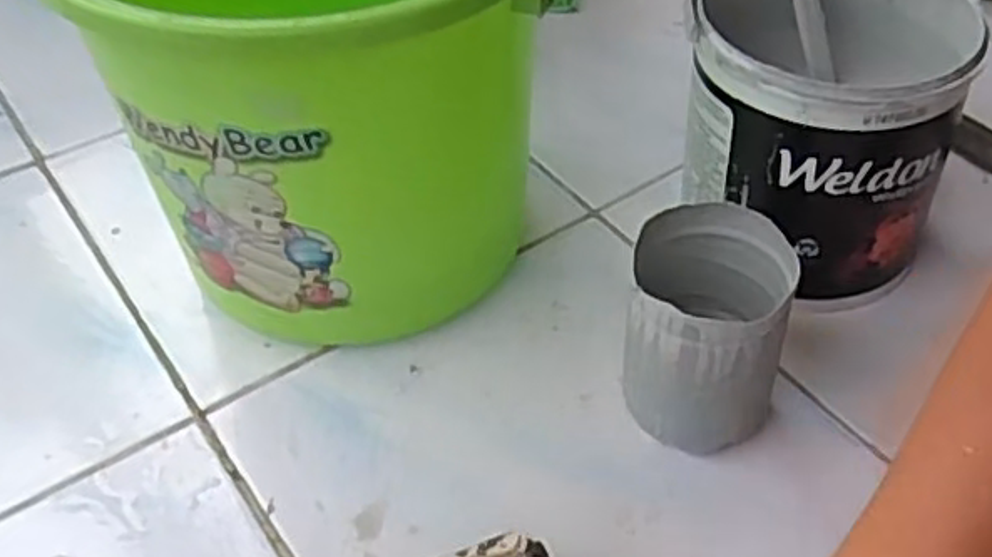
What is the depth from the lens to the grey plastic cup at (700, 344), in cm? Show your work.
Edge pixels: (728, 202), (673, 448)
Real size across the line of sight: about 14.1 cm
Size in pixels = sqrt((728 - 673)^2 + (448 - 202)^2) = 252 px
Focal length: about 980 px
Distance = focal length * real size / size in pixels = 980 * 14.1 / 252 = 54.8 cm
